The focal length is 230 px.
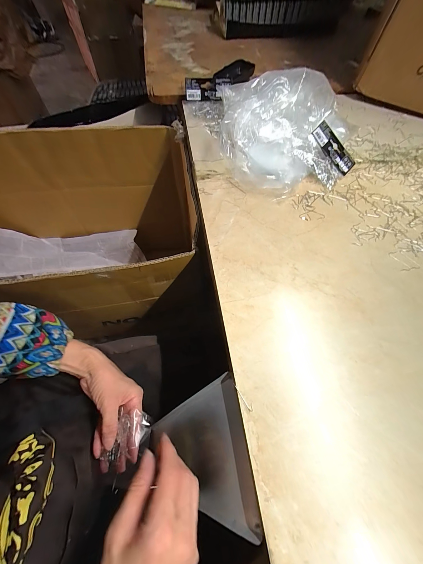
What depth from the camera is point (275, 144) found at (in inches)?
17.23

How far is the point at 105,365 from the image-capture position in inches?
13.56

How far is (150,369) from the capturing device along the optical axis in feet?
1.517

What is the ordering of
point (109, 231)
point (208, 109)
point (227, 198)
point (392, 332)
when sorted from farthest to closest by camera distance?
1. point (109, 231)
2. point (208, 109)
3. point (227, 198)
4. point (392, 332)

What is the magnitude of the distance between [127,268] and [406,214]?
0.472 meters

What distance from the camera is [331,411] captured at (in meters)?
0.252

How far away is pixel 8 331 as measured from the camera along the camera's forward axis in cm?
30.0

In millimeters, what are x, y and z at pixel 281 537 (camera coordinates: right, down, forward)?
(62, 226, 206)

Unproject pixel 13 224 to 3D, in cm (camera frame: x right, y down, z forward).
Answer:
(-57.7, -16.8, 67.9)

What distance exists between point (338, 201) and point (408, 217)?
116 mm

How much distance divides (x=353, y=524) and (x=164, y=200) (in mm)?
726

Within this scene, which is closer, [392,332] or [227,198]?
[392,332]

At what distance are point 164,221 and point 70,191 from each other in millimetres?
267

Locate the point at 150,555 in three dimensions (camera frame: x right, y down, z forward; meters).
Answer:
(-0.046, 0.206, 0.175)

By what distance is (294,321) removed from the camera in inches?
11.75

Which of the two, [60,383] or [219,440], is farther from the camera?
[60,383]

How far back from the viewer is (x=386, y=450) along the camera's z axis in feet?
0.781

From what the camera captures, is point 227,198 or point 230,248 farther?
point 227,198

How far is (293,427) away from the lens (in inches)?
9.64

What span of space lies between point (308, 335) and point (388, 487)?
15.5 cm

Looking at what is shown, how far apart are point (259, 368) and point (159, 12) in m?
1.056

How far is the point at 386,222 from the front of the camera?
1.255ft

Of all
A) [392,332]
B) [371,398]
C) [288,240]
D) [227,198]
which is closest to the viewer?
[371,398]
